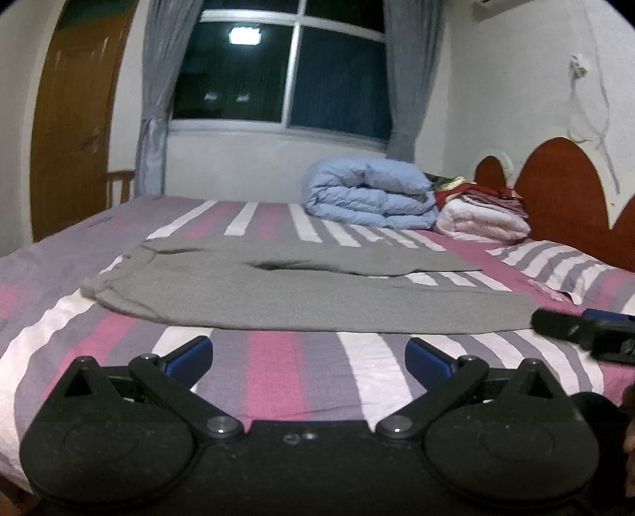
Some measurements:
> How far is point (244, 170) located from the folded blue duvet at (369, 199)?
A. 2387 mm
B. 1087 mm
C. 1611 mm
B
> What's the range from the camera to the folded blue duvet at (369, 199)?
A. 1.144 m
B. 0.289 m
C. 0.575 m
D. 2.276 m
A
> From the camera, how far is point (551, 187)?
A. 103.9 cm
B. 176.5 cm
A
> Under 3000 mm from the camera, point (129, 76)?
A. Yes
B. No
A
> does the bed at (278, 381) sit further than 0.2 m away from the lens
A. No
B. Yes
B
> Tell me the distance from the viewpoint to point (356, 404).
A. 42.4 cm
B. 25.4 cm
B
